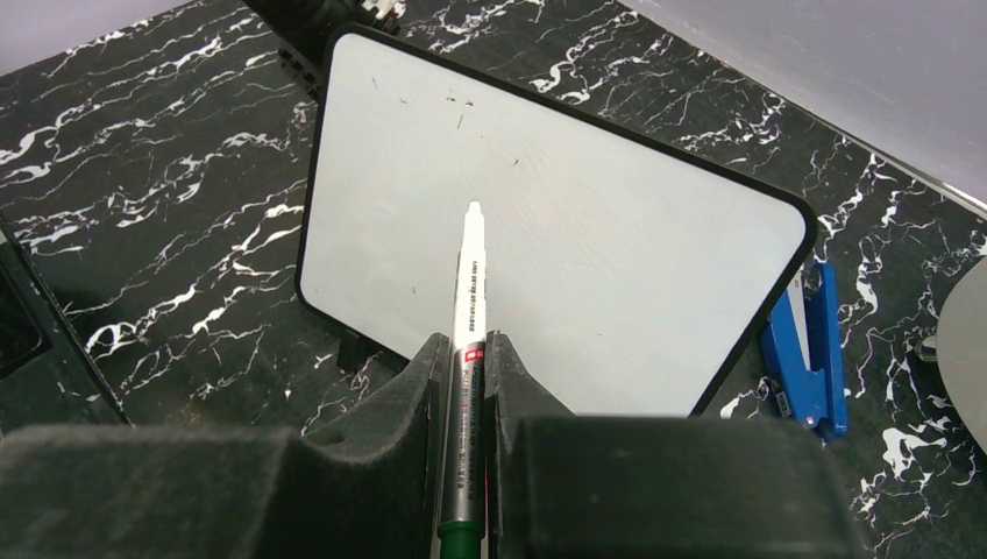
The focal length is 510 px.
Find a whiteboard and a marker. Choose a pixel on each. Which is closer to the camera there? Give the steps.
Whiteboard: at (646, 247), depth ≈ 27.8 cm
Marker: at (463, 478), depth ≈ 11.2 cm
Compare the depths: 11.2 < 27.8
Answer: marker
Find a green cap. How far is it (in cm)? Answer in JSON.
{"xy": [461, 535], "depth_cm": 10.2}
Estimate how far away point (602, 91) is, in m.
0.57
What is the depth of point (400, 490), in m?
0.07
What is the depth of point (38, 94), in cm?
52.9
